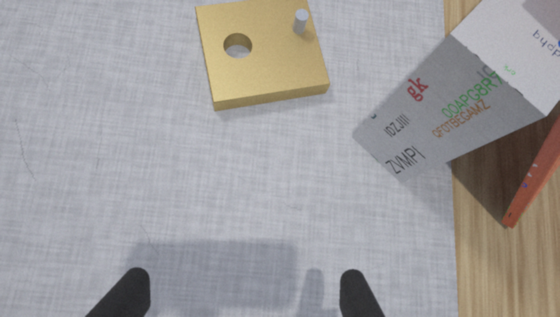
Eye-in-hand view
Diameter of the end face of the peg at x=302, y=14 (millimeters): 7mm
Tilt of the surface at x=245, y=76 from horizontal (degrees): 0°
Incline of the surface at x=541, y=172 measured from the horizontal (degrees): 90°
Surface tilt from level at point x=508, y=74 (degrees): 0°
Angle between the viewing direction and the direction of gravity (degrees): 16°
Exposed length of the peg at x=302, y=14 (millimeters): 12mm
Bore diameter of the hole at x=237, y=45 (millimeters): 15mm
